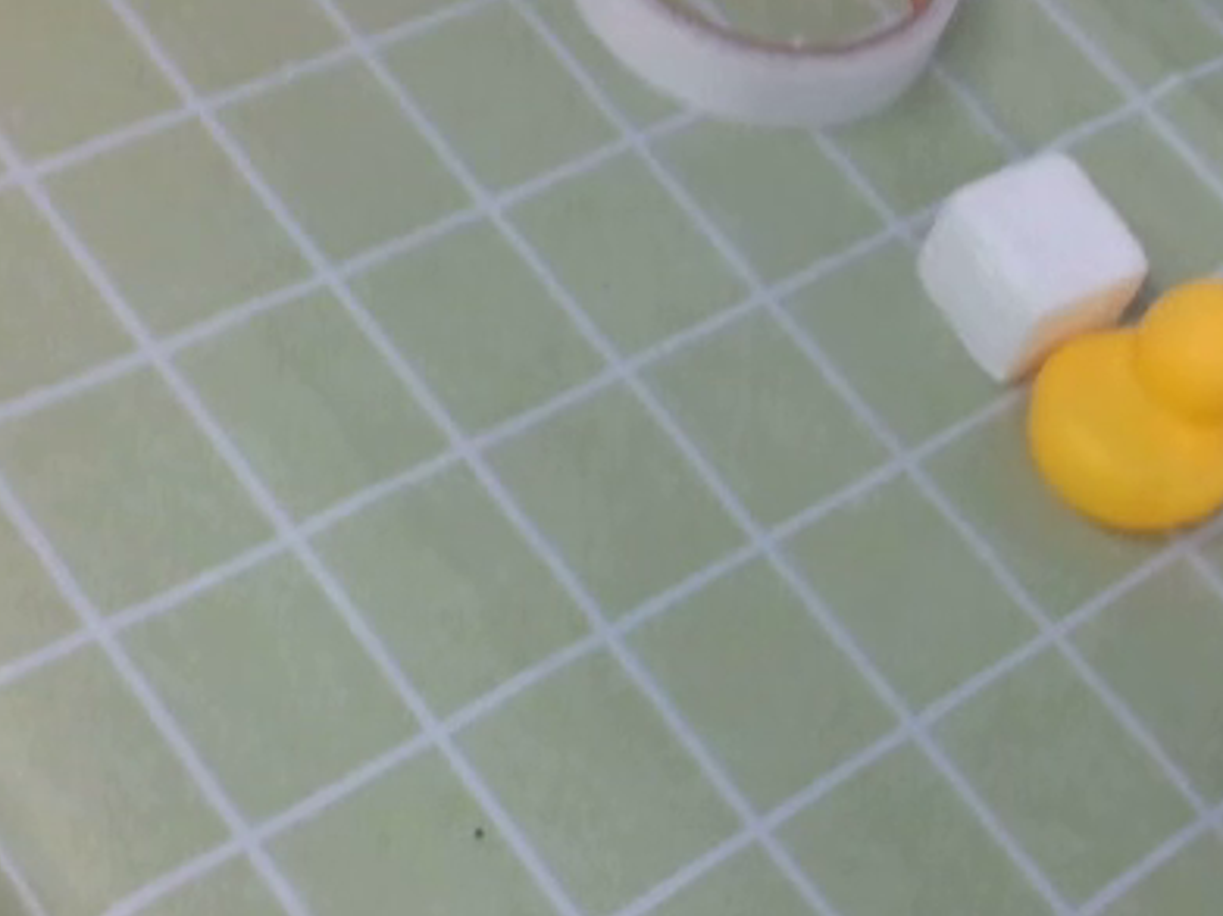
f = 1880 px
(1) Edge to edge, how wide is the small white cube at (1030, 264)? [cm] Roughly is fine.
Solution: Something like 4 centimetres.
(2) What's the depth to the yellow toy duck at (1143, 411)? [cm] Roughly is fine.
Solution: The camera is 40 centimetres from the yellow toy duck at (1143, 411).
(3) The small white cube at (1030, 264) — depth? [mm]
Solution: 412 millimetres, roughly.
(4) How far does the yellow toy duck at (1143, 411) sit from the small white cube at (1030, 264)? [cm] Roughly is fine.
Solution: That's roughly 4 centimetres.
